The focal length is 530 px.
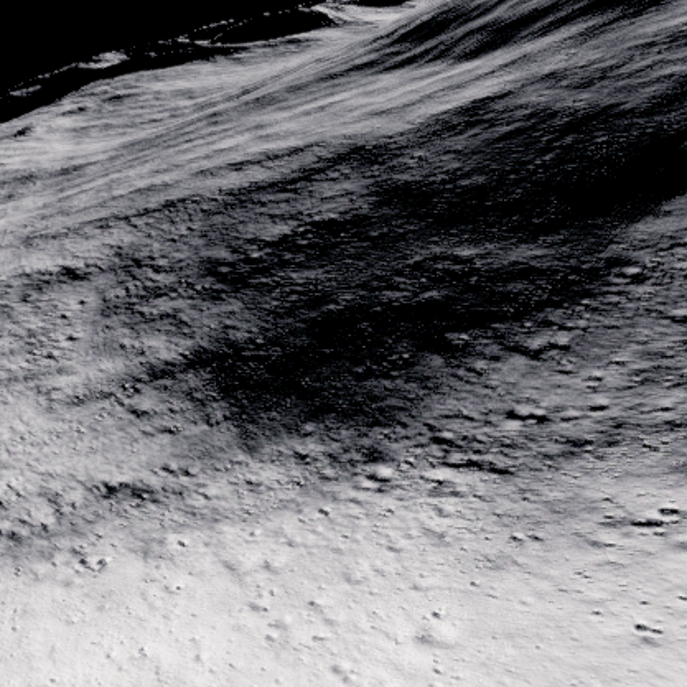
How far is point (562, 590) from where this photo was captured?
66.0 feet

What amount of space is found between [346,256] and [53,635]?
131 ft

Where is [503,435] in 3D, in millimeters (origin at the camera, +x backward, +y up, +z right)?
(-30160, -5367, 9218)

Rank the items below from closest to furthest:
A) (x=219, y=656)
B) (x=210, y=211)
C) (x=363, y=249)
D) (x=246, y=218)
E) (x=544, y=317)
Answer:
(x=219, y=656), (x=544, y=317), (x=363, y=249), (x=246, y=218), (x=210, y=211)

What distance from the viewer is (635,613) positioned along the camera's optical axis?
18.1 m

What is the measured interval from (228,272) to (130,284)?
1185 cm

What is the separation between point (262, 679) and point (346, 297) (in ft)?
111

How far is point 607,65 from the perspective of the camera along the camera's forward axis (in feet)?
228

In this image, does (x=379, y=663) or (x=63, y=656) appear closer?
(x=379, y=663)

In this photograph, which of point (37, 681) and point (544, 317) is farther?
point (544, 317)

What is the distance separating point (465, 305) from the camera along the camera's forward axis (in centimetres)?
4195

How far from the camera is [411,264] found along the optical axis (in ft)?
162

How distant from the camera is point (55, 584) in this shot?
92.0 feet

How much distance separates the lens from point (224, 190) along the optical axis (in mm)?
80495

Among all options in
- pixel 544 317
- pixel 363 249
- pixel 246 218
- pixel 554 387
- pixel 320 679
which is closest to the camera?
pixel 320 679

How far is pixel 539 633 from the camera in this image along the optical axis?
730 inches

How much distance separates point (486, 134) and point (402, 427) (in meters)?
46.5

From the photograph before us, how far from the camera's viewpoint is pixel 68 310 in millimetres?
57130

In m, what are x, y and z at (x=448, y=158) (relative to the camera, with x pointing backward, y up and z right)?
(-64.18, 21.87, 12.59)

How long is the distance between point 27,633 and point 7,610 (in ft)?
8.37

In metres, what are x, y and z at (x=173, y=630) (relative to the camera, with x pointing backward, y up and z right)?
(-23.22, -13.02, -7.69)

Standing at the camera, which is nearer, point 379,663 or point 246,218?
point 379,663

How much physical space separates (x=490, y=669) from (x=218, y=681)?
10.2 m
